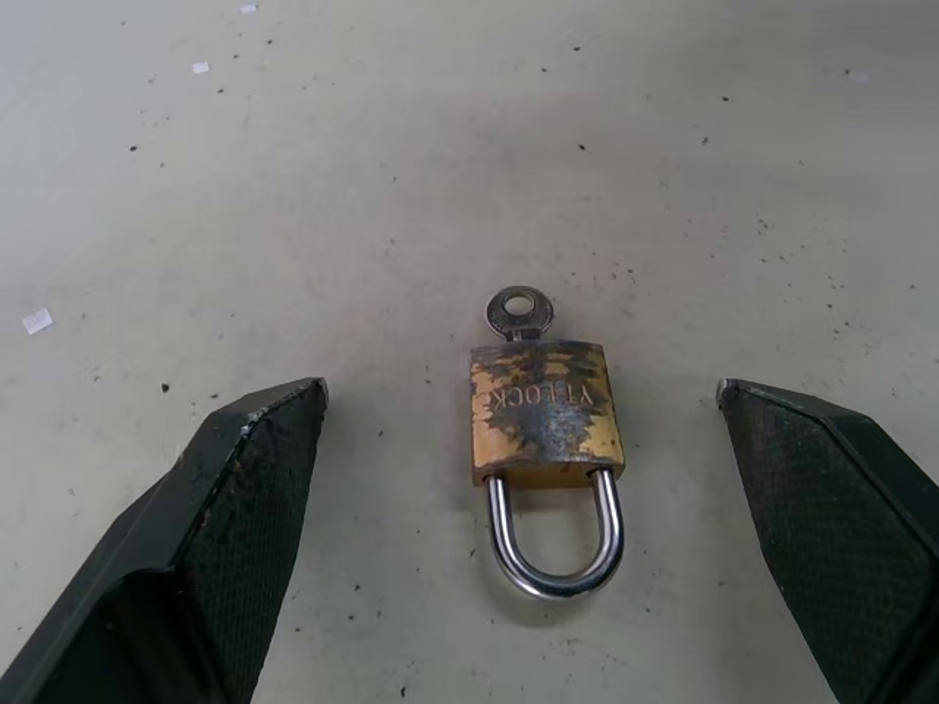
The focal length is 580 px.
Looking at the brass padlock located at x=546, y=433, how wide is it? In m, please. 0.023 metres
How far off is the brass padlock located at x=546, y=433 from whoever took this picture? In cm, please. The camera is 9.0 centimetres from the brass padlock located at x=546, y=433.
